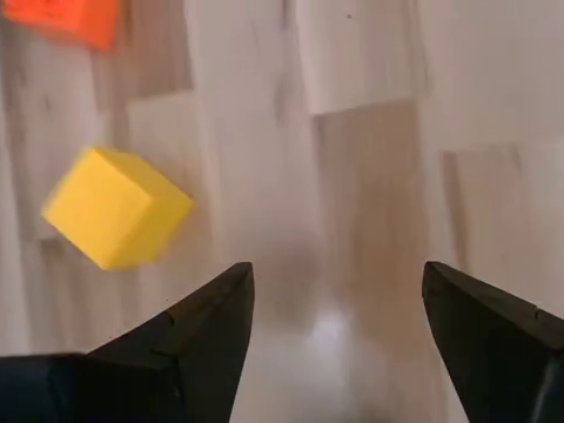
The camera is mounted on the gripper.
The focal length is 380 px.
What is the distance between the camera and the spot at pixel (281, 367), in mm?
144 millimetres
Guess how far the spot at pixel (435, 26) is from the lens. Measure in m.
0.133 metres
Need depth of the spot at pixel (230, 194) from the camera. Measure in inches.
5.9 inches
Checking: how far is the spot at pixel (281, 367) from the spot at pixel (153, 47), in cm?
13.6 centimetres
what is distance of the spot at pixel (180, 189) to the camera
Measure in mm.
154 millimetres
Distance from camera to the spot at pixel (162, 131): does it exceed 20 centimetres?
no
